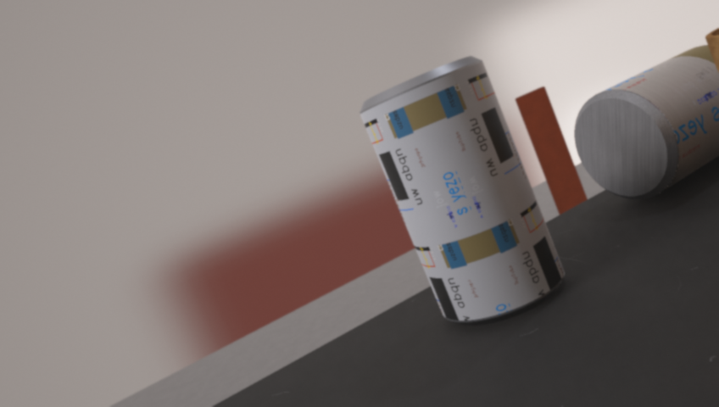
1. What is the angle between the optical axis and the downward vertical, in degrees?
84 degrees.
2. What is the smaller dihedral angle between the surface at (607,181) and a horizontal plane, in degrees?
90 degrees.
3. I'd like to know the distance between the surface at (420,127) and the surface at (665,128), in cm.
17.1 cm.
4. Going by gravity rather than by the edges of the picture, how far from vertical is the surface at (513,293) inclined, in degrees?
0 degrees.
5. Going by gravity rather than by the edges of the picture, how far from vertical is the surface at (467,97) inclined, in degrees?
0 degrees.
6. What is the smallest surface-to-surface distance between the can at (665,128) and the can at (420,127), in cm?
10.2 cm.
